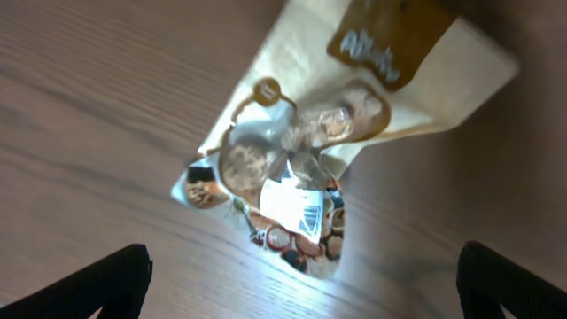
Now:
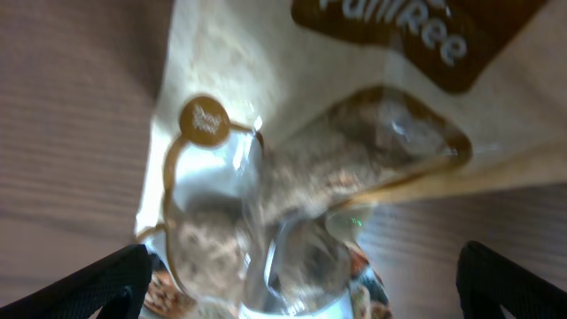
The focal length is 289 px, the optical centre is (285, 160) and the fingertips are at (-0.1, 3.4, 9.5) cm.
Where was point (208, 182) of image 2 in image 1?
[256, 128]
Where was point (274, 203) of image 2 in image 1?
[294, 133]
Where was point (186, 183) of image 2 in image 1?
[242, 127]
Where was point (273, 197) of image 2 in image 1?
[295, 129]
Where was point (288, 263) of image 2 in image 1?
[297, 160]
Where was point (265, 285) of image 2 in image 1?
[282, 171]
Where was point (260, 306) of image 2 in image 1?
[277, 179]
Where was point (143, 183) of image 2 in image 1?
[215, 122]
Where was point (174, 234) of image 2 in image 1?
[228, 151]
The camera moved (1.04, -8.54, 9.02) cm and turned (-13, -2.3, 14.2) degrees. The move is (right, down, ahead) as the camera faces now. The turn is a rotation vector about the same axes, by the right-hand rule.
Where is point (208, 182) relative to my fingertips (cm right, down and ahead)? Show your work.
In image 1: (256, 128)
Lens distortion: small
Corrected for the turn = (256, 128) rotated by (13, 2.3, -14.2) degrees = (251, 67)
Parallax in y = 67 - 182 = -115 px
Pixels from centre = 67 - 160 = -93 px
Depth = (focal length * move down - pixels from centre * move ahead) / parallax = (289 * (-8.54) - (-93) * 9.02) / (-115) = (-2468.06 - (-838.86)) / (-115) = -1629.2 / (-115) = 14.2 cm
Right of the camera = (x - centre x) * depth / focal length = (208 - 285) * 14.2 / 289 = -3.8 cm
Down from the camera = (y - centre y) * depth / focal length = (182 - 160) * 14.2 / 289 = 1.1 cm
Offset = (right, down, depth) - fingertips = (-3.8, 1.1, 14.2) - (-0.1, 3.4, 9.5) = (-3.7, -2.3, 4.7) cm
Between the fingers? no
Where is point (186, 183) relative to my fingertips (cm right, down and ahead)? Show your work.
In image 1: (242, 127)
Lens distortion: small
Corrected for the turn = (242, 127) rotated by (13, 2.3, -14.2) degrees = (237, 70)
Parallax in y = 70 - 183 = -113 px
Pixels from centre = 70 - 160 = -90 px
Depth = (focal length * move down - pixels from centre * move ahead) / parallax = (289 * (-8.54) - (-90) * 9.02) / (-113) = (-2468.06 - (-811.8)) / (-113) = -1656.26 / (-113) = 14.7 cm
Right of the camera = (x - centre x) * depth / focal length = (186 - 285) * 14.7 / 289 = -5.0 cm
Down from the camera = (y - centre y) * depth / focal length = (183 - 160) * 14.7 / 289 = 1.2 cm
Offset = (right, down, depth) - fingertips = (-5.0, 1.2, 14.7) - (-0.1, 3.4, 9.5) = (-4.9, -2.2, 5.2) cm
Between the fingers? no
